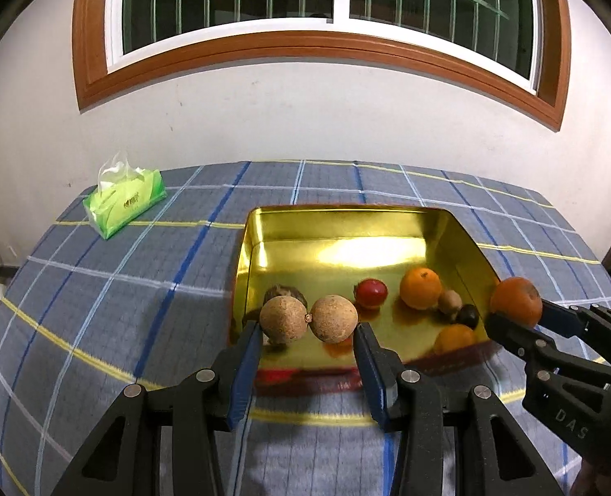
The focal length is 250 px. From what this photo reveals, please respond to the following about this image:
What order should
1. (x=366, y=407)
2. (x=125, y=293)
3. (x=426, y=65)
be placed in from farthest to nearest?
(x=426, y=65) → (x=125, y=293) → (x=366, y=407)

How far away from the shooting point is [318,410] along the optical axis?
156 mm

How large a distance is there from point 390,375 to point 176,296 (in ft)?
0.74

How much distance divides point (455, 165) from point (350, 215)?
529mm

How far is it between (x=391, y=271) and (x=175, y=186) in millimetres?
398

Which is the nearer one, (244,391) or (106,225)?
(244,391)

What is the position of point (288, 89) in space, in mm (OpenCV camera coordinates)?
(-40, -367, 500)

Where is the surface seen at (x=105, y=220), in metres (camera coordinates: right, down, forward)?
(-0.296, -0.045, 0.288)

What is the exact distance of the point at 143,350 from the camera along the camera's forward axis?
0.18 metres

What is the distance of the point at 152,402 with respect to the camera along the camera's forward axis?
0.06 m

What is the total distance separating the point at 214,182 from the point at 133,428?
42.5 cm

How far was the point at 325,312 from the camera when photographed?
0.362 ft

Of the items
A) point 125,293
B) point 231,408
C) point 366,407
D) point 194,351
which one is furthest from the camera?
point 125,293

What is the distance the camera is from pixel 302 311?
11.3 centimetres

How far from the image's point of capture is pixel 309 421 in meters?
0.15

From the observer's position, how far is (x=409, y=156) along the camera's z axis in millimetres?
592

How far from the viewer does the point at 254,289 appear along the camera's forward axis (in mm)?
241

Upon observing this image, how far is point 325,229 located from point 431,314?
0.15 meters

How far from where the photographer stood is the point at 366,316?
0.717ft

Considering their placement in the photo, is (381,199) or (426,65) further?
(426,65)

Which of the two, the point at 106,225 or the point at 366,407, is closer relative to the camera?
the point at 366,407

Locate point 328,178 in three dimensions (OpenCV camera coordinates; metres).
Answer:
(0.040, -0.120, 0.427)

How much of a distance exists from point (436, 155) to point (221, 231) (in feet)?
1.90
